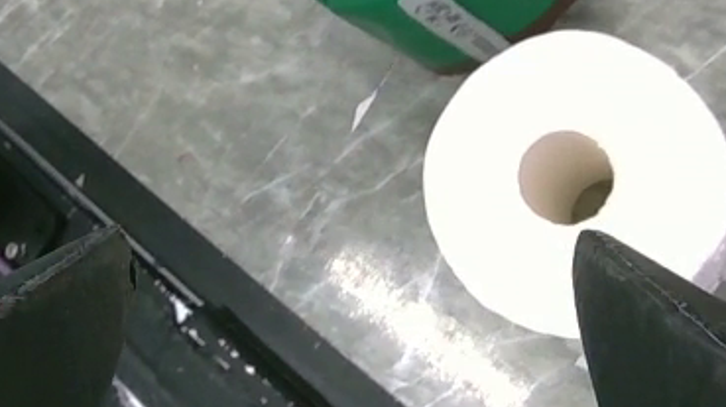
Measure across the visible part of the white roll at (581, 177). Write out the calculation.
Physical span ~ 10.8 cm
Endpoints: (431, 230), (721, 129)
Span in the image = sqrt((721 - 431)**2 + (230 - 129)**2) = 307 px
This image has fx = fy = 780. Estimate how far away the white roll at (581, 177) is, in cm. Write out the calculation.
Distance from the camera = focal length * physical span / span in the image = 780 * 10.8 / 307 = 27.4 cm
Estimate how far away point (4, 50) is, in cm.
58.3
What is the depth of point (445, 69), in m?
0.41
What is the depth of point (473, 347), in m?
0.38
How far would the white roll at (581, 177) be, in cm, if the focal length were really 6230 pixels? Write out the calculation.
Distance from the camera = focal length * physical span / span in the image = 6230 * 10.8 / 307 = 219.2 cm
